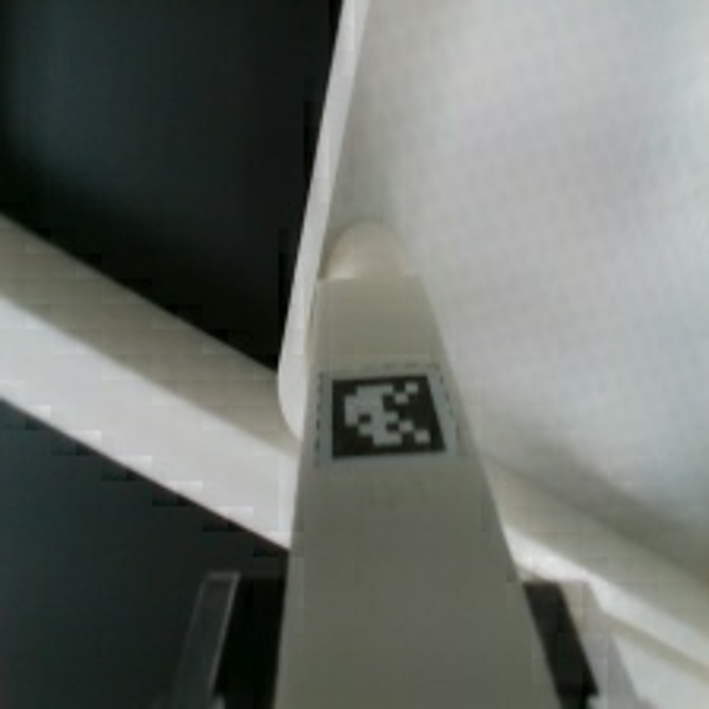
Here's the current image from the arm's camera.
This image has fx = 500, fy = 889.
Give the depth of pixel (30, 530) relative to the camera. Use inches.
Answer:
Approx. 8.3 inches
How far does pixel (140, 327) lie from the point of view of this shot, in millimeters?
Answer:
Approx. 173 millimeters
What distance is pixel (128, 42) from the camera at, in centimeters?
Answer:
Approx. 16.7 centimeters
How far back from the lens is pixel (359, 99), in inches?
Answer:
Approx. 6.6 inches
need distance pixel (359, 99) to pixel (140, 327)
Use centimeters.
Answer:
Approx. 8.7 centimeters
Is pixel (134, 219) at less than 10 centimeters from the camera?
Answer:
No
